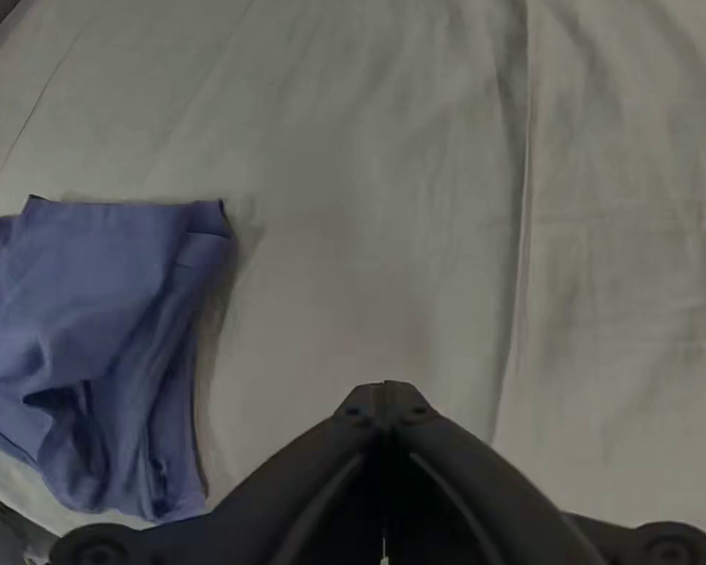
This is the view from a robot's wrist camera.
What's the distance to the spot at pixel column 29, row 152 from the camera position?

Looking through the camera, the spot at pixel column 29, row 152 is about 30.7 centimeters away.

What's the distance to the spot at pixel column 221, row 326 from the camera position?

Looking through the camera, the spot at pixel column 221, row 326 is about 19.7 centimeters away.

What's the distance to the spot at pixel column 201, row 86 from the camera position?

Looking through the camera, the spot at pixel column 201, row 86 is about 25.9 centimeters away.

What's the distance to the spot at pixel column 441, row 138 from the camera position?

Looking through the camera, the spot at pixel column 441, row 138 is about 19.6 centimeters away.

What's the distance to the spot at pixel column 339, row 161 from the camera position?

Looking through the camera, the spot at pixel column 339, row 161 is about 20.8 centimeters away.

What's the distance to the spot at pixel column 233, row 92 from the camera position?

Looking through the camera, the spot at pixel column 233, row 92 is about 24.7 centimeters away.

